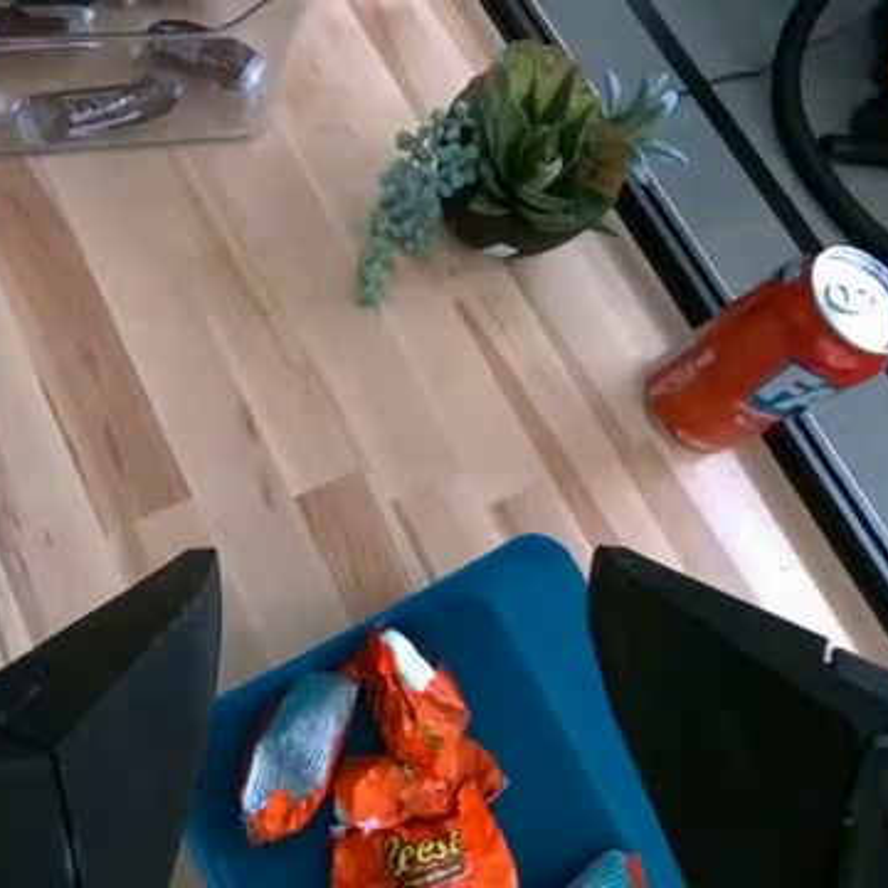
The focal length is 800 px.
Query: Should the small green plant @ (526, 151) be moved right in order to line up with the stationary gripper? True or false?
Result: false
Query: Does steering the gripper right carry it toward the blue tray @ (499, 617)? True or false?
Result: true
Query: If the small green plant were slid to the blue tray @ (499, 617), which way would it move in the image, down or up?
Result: down
